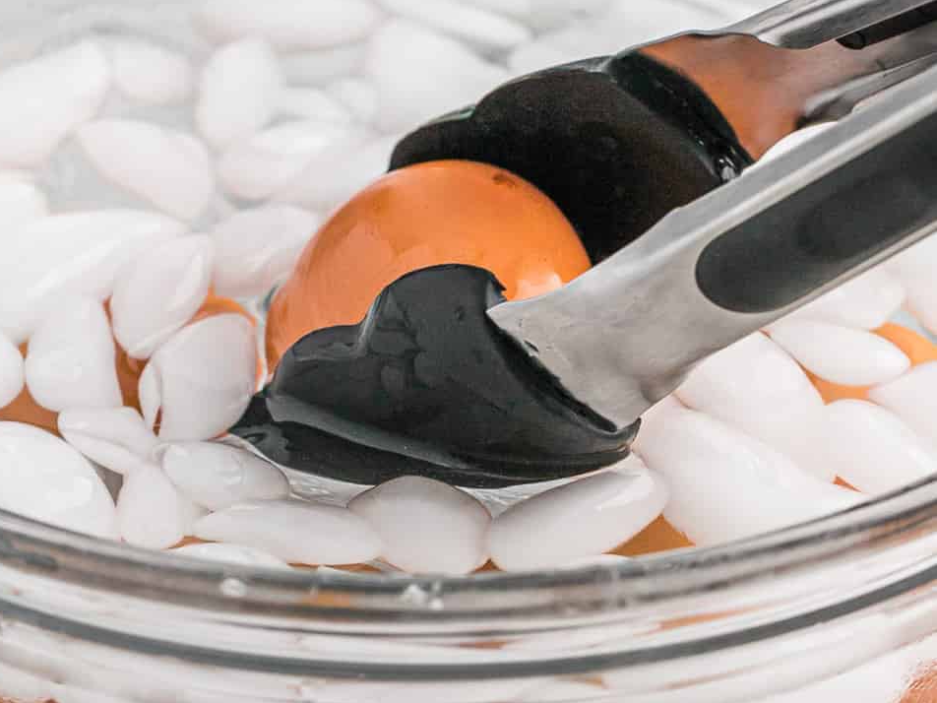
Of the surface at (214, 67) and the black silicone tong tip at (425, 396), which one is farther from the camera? The surface at (214, 67).
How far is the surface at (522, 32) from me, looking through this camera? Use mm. 631 mm.
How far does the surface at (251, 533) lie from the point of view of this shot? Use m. 0.501 m.
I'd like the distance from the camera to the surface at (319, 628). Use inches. 16.7 in.
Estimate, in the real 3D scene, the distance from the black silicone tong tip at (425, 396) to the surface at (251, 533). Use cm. 3.1 cm.
